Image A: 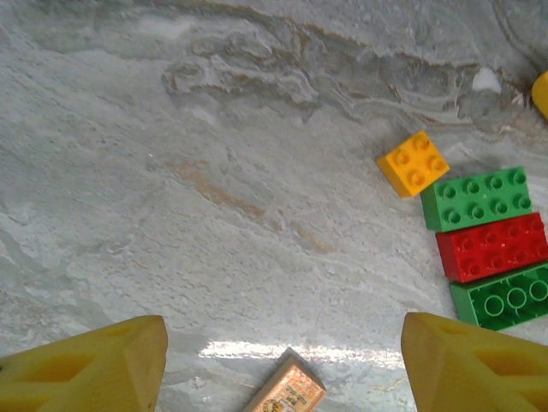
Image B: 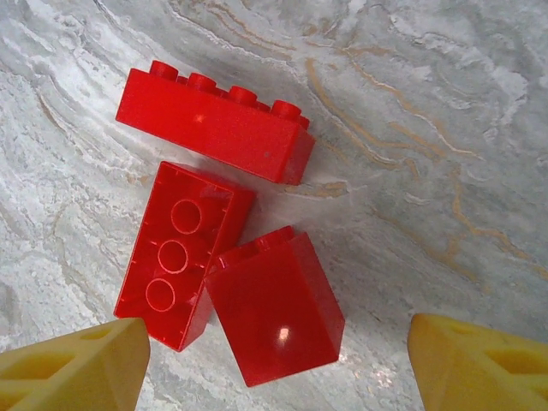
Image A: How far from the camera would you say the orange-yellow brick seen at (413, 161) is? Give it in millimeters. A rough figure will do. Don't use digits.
two hundred thirteen millimetres
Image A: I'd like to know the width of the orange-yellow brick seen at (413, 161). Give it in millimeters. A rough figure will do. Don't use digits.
thirty-five millimetres
